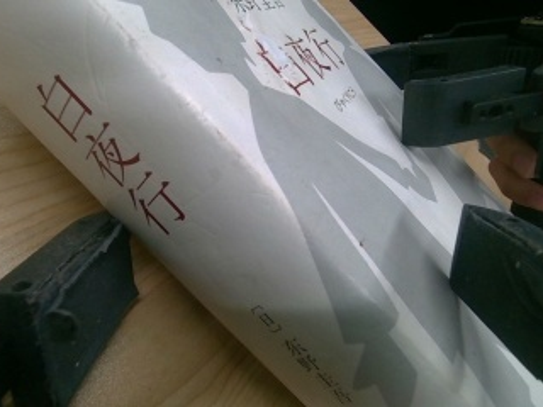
I need the actual distance from point (531, 156) to point (60, 285), not the on-screen one. In m, please. Roughly is fine. Format: JSON -> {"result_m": 0.21}
I need the actual distance from point (260, 282) to point (134, 112), not the on-screen one. In m, please. Roughly is fine. Format: JSON -> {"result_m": 0.04}
I need the actual distance from point (443, 122) to point (253, 161), not the on-screen one. In m, please. Roughly is fine. Format: JSON -> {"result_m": 0.09}
Need depth of point (443, 122) from the camera. In m, please. Roughly is fine. Format: JSON -> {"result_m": 0.13}
Could you estimate how far point (134, 112) is from the camera? In m, please. Roughly is fine. Format: JSON -> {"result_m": 0.07}
I want to know how far point (260, 282) is from the camera. In m, please. Roughly is fine. Format: JSON -> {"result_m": 0.07}
Compute the depth of point (531, 156) in camera coordinates. In m, please. Roughly is fine. Format: JSON -> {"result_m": 0.18}
